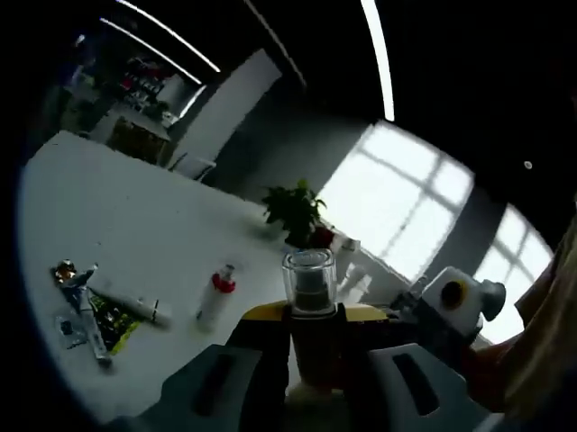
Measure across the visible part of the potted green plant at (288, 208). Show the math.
True span ≈ 34.3 cm
Edges: (265, 198), (320, 222)
Span in pixels = √((320 - 265)² + (222 - 198)²) = 60 px
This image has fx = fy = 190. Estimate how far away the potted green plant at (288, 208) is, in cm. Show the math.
Depth = focal length · true span / span in pixels = 190 · 34.3 / 60 = 108.6 cm
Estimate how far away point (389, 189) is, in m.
2.253
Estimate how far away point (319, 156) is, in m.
2.652
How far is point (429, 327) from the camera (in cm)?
13.5
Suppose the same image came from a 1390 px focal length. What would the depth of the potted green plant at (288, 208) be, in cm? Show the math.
Depth = focal length · true span / span in pixels = 1390 · 34.3 / 60 = 794.6 cm
